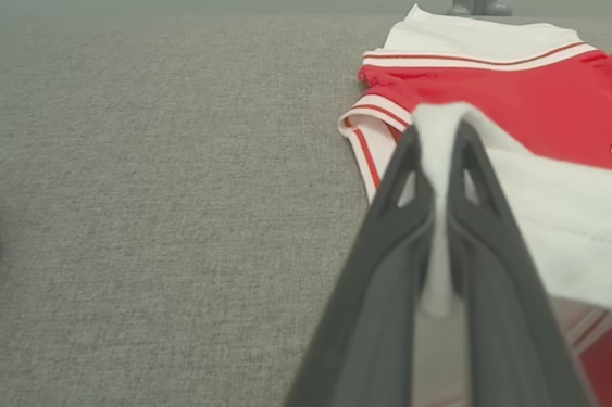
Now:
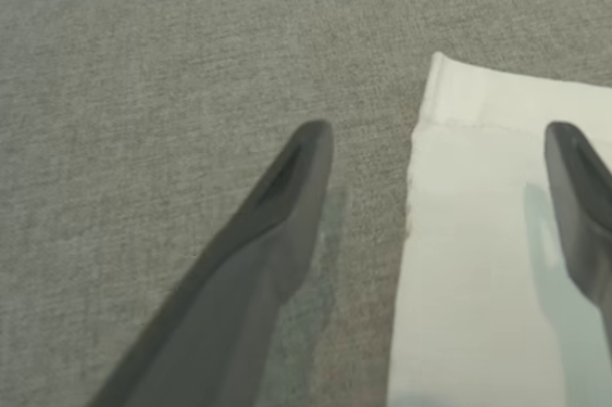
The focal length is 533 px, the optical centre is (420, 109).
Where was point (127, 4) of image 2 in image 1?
[311, 22]
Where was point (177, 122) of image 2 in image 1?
[332, 48]
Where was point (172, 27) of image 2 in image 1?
[329, 29]
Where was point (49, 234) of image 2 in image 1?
[288, 64]
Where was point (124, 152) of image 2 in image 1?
[313, 52]
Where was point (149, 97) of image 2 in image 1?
[321, 42]
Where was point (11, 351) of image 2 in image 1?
[277, 83]
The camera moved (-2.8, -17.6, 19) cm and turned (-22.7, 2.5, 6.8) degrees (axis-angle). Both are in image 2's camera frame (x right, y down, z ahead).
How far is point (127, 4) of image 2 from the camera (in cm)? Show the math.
In image 1: (311, 22)
Lens distortion: small
With the camera's turn undone = (311, 22) rotated by (22.7, -2.5, -6.8) degrees = (242, -207)
Disparity in y = -207 - 4 = -211 px
Pixels from centre = -207 - 109 = -316 px
Depth = (focal length * move down - pixels from centre * move ahead) / disparity = (533 * (-17.6) - (-316) * 19) / (-211) = (-9380.8 - (-6004)) / (-211) = -3376.8 / (-211) = 16.0 cm
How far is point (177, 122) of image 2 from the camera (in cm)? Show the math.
In image 1: (332, 48)
Lens distortion: small
With the camera's turn undone = (332, 48) rotated by (22.7, -2.5, -6.8) degrees = (273, -176)
Disparity in y = -176 - 122 = -298 px
Pixels from centre = -176 - 109 = -285 px
Depth = (focal length * move down - pixels from centre * move ahead) / disparity = (533 * (-17.6) - (-285) * 19) / (-298) = (-9380.8 - (-5415)) / (-298) = -3965.8 / (-298) = 13.3 cm
